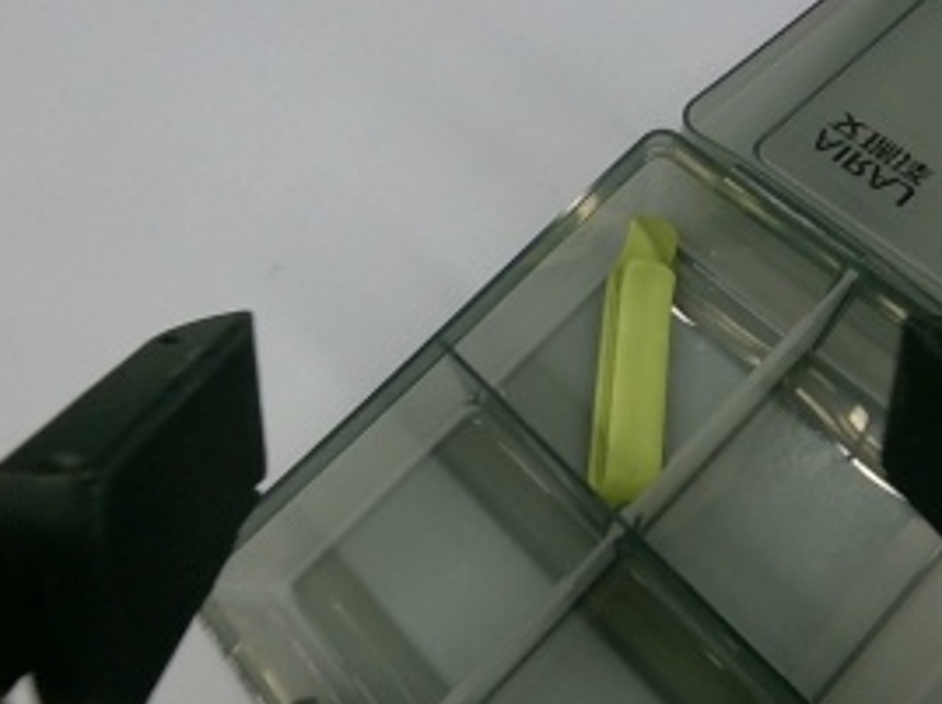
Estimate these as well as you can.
**Right or left: which way would the thin lime-green plastic strip need to move to be horizontally centred in the frame?
[a] left [b] right**
a

**Check this for me: is the thin lime-green plastic strip wider than 2.7 centimetres?
[a] No [b] Yes**
a

